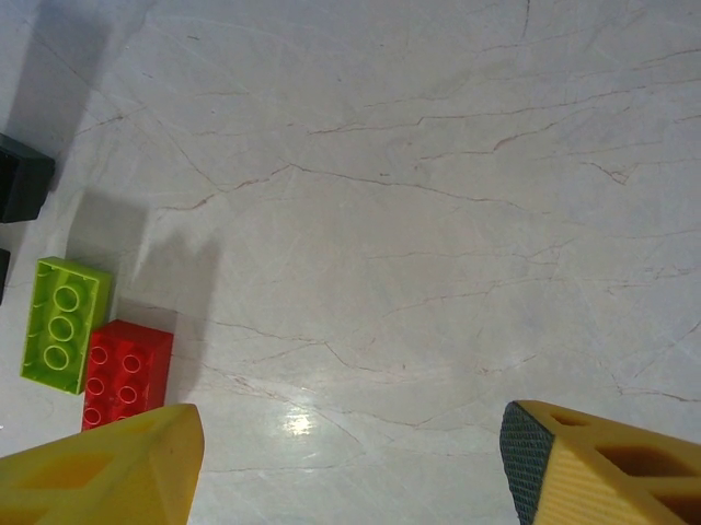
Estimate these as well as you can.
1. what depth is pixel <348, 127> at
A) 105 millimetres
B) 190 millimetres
B)
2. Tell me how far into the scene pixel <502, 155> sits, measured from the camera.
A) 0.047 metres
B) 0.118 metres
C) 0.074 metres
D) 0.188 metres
D)
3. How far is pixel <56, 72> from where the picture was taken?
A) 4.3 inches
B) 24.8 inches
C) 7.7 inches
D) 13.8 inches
C)
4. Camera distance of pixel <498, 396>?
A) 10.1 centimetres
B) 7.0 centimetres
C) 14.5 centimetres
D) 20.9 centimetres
D)
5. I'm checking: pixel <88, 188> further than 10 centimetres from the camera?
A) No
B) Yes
B)
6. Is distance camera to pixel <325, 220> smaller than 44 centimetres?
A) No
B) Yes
B)
